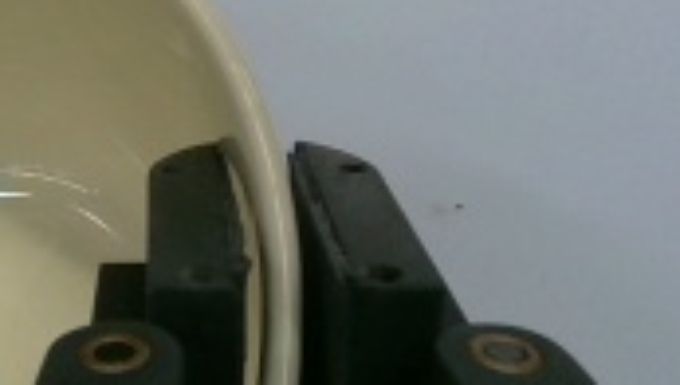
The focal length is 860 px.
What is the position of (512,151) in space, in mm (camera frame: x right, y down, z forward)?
(50, -13, 267)

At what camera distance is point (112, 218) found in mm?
171

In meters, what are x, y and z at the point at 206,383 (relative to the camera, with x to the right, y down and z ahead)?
(-0.012, 0.017, 0.076)

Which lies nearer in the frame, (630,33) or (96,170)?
(96,170)

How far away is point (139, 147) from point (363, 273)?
0.093 metres

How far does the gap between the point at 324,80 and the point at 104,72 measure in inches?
5.24

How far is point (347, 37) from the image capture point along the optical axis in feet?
0.962

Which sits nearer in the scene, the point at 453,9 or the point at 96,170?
the point at 96,170

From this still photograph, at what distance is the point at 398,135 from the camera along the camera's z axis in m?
0.269

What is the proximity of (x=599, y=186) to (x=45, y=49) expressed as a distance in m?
0.167

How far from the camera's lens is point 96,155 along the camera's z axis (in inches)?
6.58

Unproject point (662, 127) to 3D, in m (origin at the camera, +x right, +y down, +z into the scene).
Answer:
(0.093, -0.020, 0.274)

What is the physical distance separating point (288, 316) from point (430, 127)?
0.628 feet

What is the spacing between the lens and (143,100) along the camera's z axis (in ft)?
0.501

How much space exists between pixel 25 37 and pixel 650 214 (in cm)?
17.9

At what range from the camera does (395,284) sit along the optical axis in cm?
7.6

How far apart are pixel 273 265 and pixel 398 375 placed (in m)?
0.018

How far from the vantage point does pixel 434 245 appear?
24.7 centimetres

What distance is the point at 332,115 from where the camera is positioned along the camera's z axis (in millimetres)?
273

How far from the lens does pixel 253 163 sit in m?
0.093
